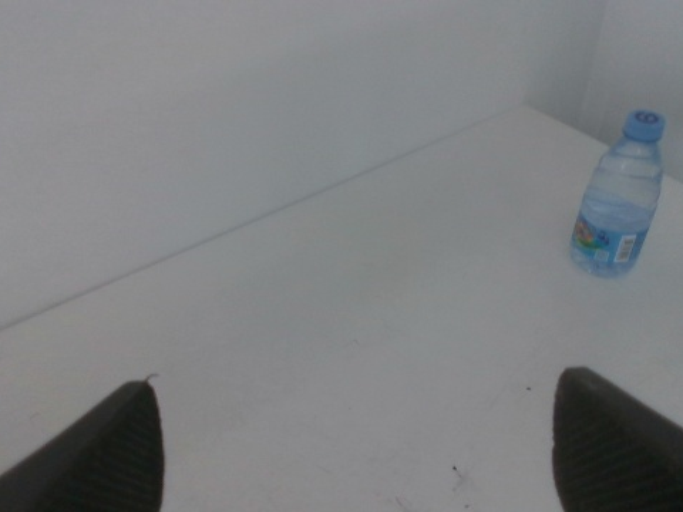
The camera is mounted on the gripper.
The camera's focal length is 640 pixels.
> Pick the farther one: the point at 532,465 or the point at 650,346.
the point at 650,346
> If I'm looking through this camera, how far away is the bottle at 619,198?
around 57.2 centimeters
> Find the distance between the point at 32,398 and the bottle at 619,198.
around 54.2 centimeters
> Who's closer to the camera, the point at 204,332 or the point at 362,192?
the point at 204,332
